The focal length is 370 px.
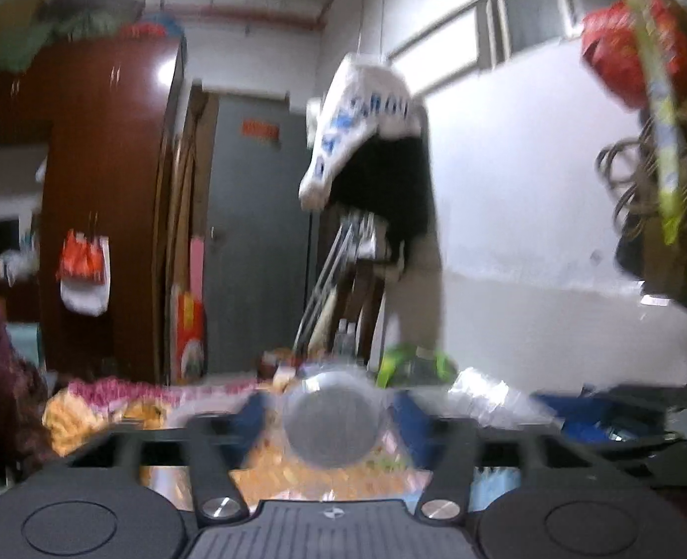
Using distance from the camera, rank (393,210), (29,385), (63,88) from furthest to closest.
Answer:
(63,88)
(393,210)
(29,385)

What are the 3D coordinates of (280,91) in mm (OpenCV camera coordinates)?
(-486, -1517, 2682)

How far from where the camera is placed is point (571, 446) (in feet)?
0.244

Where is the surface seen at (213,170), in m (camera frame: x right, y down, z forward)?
(-0.891, -0.769, 2.383)

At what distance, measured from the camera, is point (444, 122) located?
1.250 meters

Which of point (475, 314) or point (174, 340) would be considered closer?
point (475, 314)

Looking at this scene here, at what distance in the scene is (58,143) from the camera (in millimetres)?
1684

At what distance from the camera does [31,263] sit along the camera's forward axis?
174.3 centimetres

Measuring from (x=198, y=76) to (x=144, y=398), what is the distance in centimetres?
253.1

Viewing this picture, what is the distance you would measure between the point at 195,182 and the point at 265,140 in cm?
58.9

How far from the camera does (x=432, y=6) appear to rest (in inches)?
50.27

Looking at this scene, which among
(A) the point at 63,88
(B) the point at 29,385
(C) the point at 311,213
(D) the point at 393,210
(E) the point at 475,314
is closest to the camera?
(B) the point at 29,385

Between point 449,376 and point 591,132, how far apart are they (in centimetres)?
68.8

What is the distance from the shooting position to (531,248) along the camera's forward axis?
89.5cm

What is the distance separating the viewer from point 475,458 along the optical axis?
7.6 centimetres

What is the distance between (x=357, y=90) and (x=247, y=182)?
59.65 inches

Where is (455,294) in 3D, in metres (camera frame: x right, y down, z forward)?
(0.371, 0.045, 1.190)

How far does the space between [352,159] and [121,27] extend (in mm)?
2061

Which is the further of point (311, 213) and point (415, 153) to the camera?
point (311, 213)

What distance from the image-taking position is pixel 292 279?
8.859 feet

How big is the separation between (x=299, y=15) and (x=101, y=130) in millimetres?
1857

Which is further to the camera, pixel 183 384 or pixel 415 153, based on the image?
pixel 183 384

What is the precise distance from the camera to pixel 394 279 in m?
1.480
